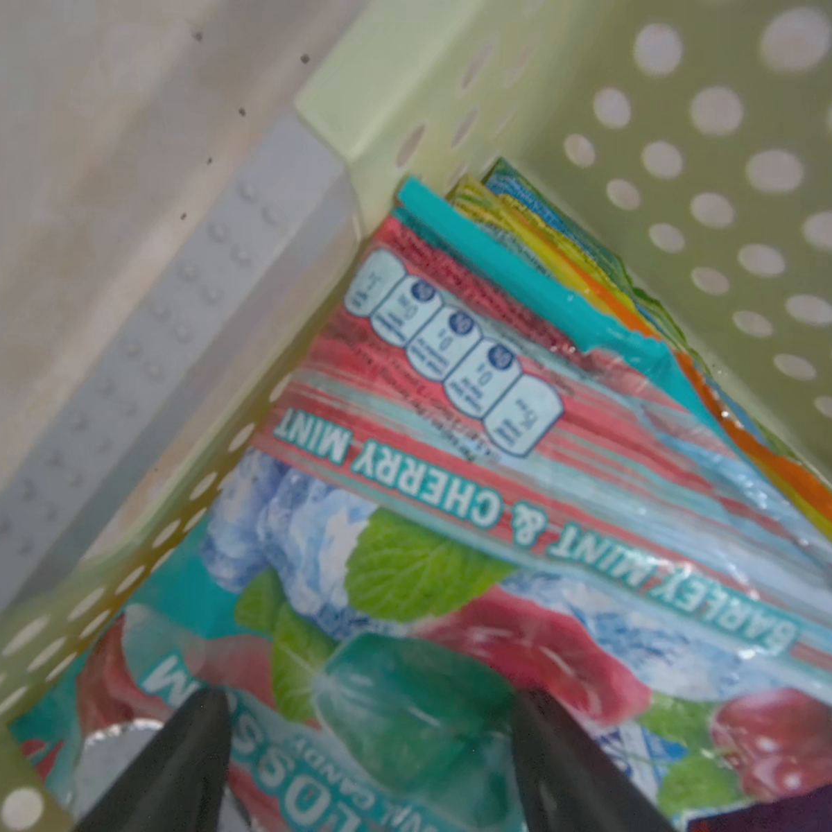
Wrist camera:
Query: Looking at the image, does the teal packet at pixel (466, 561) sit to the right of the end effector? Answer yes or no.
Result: yes
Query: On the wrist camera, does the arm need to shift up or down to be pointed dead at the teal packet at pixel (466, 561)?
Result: up
